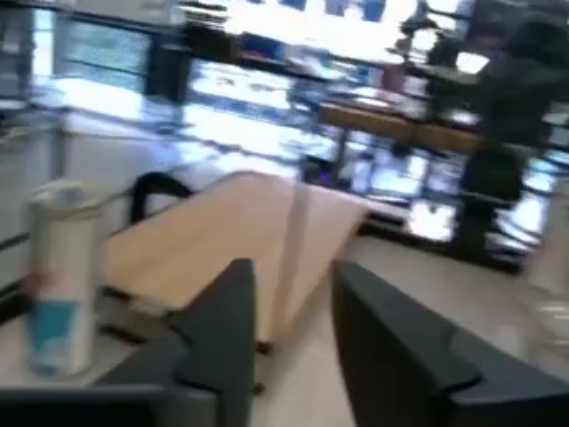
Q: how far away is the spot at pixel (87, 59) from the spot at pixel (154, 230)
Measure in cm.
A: 371.8 centimetres
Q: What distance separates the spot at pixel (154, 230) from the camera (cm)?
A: 53.6 centimetres
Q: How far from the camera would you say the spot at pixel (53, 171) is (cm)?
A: 306.6 centimetres
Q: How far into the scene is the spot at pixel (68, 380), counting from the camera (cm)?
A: 37.4 centimetres
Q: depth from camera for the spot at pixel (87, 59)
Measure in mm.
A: 3807 millimetres
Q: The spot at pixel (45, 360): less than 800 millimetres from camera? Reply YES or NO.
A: YES
